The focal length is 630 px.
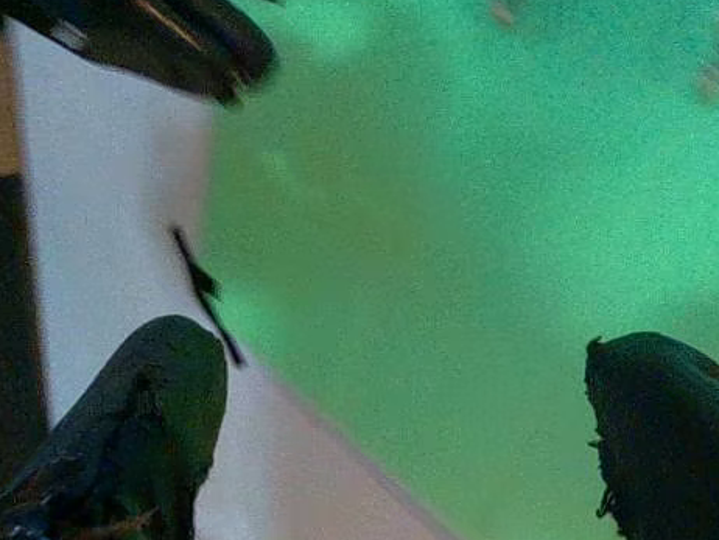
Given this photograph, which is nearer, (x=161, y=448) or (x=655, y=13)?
(x=161, y=448)

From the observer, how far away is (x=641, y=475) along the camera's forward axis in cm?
7.9

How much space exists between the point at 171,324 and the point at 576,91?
225 mm

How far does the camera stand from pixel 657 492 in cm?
7.5

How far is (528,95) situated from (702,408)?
0.748 feet

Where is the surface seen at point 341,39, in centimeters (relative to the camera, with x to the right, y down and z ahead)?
(-1.0, -12.4, 34.4)

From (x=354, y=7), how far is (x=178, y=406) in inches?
11.72

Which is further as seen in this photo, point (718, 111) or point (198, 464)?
point (718, 111)

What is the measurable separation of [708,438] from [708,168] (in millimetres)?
202

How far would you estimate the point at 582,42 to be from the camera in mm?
258

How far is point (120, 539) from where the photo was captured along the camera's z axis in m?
0.063

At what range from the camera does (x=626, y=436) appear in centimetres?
8.4

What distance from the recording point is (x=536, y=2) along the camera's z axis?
0.873 feet

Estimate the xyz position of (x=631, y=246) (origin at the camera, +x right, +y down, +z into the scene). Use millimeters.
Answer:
(116, -10, 268)

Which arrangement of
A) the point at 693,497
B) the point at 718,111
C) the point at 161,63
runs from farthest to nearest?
the point at 718,111 > the point at 161,63 > the point at 693,497

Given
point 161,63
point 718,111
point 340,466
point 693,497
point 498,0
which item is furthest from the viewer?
point 340,466

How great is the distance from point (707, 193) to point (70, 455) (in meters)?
0.247

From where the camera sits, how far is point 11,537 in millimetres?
58

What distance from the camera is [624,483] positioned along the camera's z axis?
83 mm

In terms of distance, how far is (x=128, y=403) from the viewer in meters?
0.073

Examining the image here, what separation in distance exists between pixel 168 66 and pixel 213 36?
0.015 m

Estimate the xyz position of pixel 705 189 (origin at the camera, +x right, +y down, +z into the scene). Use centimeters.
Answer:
(13.4, -3.1, 24.3)

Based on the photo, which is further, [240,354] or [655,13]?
[240,354]
